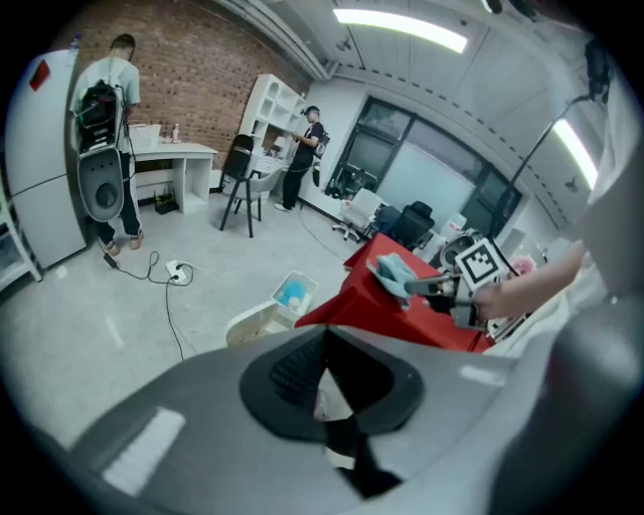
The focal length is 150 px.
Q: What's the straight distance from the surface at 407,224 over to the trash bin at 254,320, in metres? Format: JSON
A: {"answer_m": 2.308}
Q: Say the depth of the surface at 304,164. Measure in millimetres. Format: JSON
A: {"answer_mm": 2152}
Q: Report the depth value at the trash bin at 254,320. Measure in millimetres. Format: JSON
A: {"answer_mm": 399}
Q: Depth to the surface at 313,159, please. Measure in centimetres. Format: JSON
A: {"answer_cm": 221.7}
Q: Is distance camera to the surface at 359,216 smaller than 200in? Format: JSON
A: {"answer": true}
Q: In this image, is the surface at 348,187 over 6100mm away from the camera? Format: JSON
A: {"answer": false}
